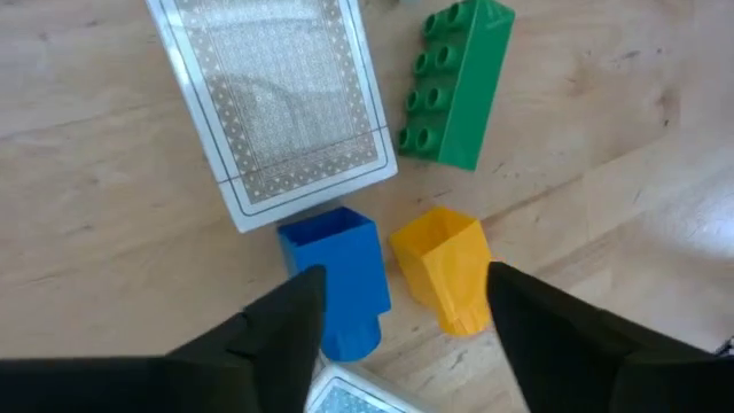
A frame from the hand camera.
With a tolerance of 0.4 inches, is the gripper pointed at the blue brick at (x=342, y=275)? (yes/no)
no
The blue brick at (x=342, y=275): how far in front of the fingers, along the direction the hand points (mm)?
22 millimetres
